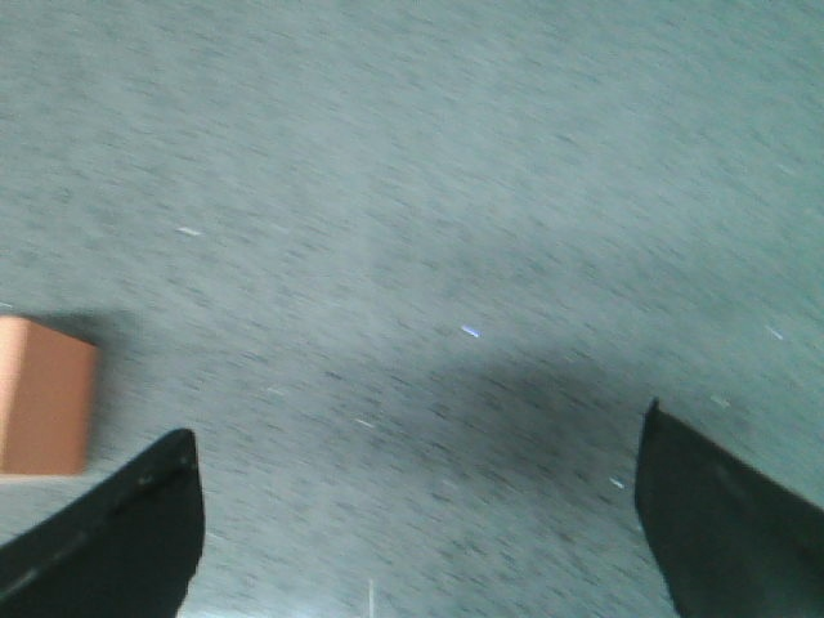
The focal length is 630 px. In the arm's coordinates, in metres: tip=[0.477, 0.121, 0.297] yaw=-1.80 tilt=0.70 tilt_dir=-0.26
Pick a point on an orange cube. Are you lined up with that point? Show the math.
Orange cube: at (46, 367)
Where the gripper would land if lowered vertically: (414, 499)
Offset right in the image ≈ -0.146 m
Offset up in the image ≈ 0.051 m
Image right, in the arm's axes = (cos(yaw), sin(yaw)) = (cos(-1.80), sin(-1.80)) = (-0.227, -0.974)
Image up, in the arm's axes = (-sin(yaw), cos(yaw)) = (0.974, -0.227)
Move = offset right × image right + offset up × image up = -0.146 × (-0.227, -0.974) + 0.051 × (0.974, -0.227) = (0.083, 0.131) m
New position = tip + move = (0.477, 0.121) + (0.083, 0.131) = (0.560, 0.252) m
Distance to move = √(0.083² + 0.131²) = 0.155 m
Lined up (within 0.02 m)? 0.155 ≥ 0.02, so no
